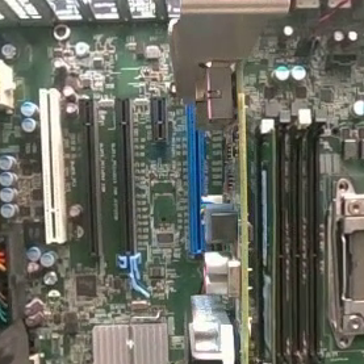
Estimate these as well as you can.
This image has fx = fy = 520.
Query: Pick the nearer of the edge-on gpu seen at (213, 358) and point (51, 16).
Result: The edge-on gpu seen at (213, 358)
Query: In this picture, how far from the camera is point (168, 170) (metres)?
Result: About 0.306 metres
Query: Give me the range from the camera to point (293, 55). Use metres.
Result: About 0.308 metres
